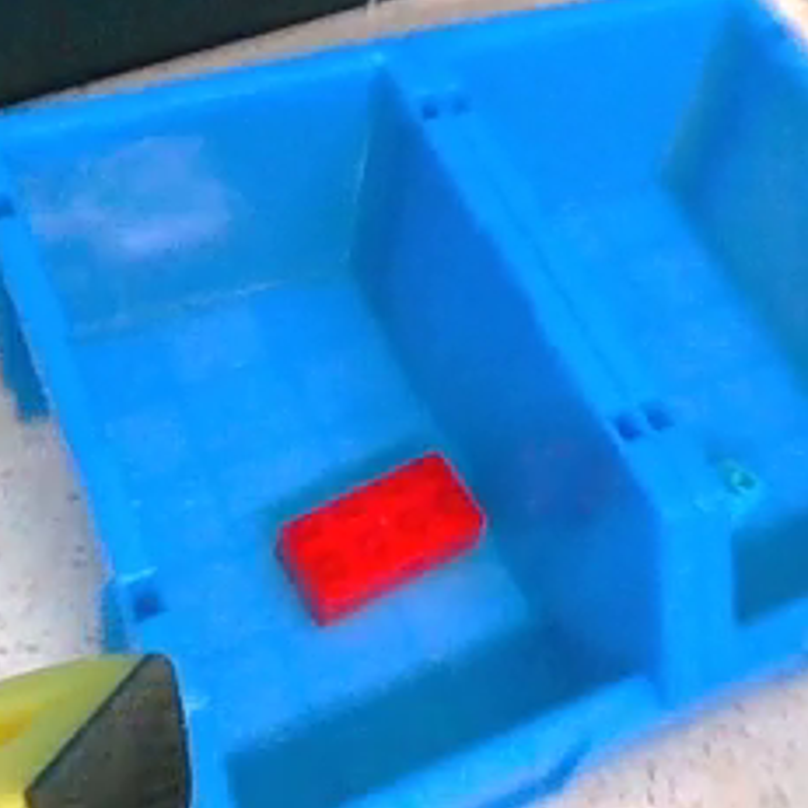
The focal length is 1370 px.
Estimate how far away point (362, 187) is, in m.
0.516
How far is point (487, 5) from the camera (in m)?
0.692
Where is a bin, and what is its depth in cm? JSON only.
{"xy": [166, 141], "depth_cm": 45.3}
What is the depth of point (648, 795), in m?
0.440
